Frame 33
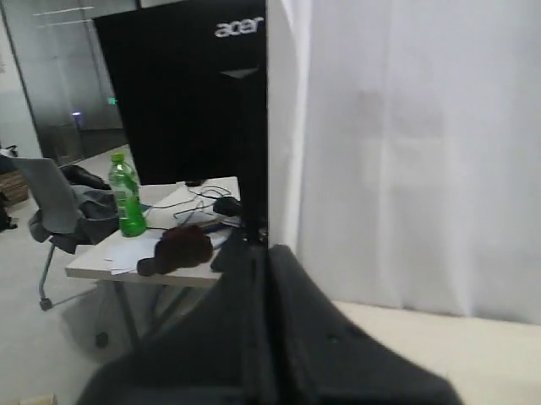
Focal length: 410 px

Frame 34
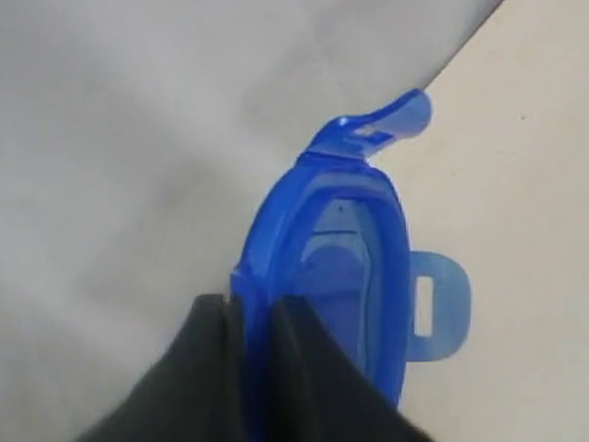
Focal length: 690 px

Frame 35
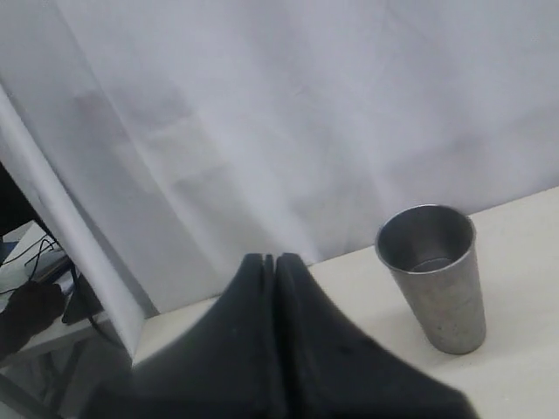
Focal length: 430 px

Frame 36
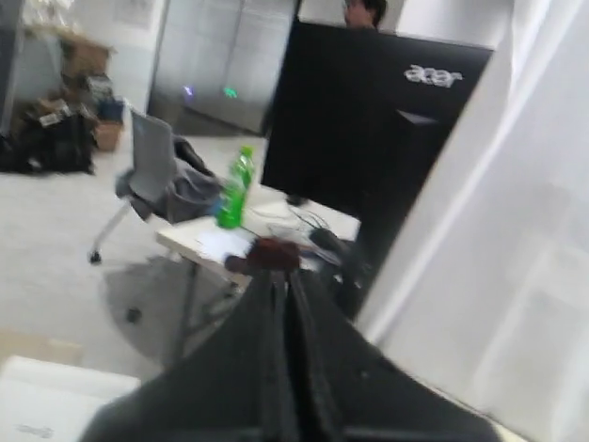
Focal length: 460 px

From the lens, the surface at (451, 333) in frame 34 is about 43.5 cm away.
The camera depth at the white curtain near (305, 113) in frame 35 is 51.4 cm.
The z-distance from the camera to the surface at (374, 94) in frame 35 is 50.4 cm.
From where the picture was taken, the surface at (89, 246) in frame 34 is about 44.3 cm away.
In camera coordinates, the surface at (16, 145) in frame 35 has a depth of 50.0 cm.
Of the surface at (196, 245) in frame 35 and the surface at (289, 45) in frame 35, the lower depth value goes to the surface at (289, 45) in frame 35.
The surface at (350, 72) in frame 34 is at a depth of 52.4 cm.
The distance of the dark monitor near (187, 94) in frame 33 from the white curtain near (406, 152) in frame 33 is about 50.5 cm.
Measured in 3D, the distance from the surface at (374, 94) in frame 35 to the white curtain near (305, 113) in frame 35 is 8.3 cm.
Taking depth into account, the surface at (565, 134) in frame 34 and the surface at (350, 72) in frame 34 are 15.7 cm apart.
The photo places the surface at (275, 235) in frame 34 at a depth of 13.6 cm.
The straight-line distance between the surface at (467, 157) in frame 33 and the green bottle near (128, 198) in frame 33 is 84.2 cm.
